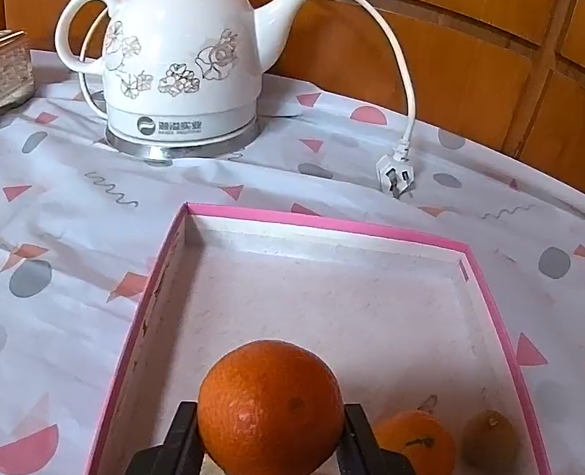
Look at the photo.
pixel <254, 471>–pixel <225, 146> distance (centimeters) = 32.2
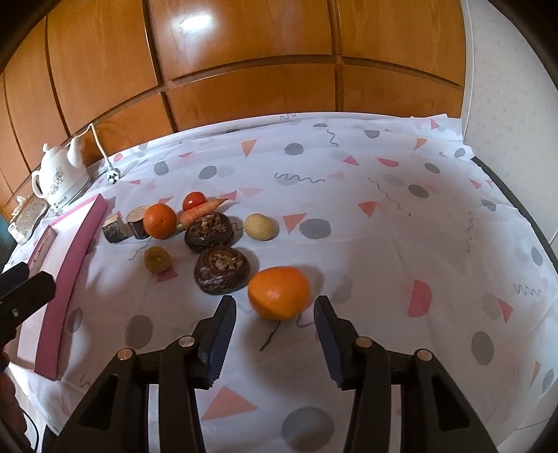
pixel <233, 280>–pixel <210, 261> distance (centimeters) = 2.4
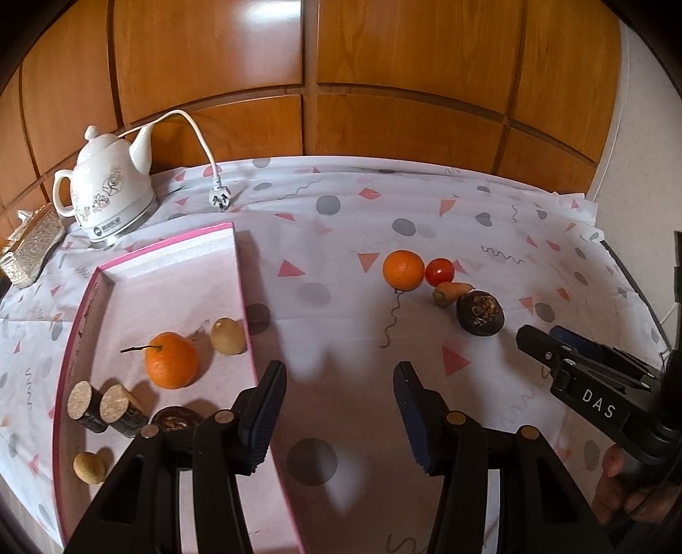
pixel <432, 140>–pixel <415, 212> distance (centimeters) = 19.9
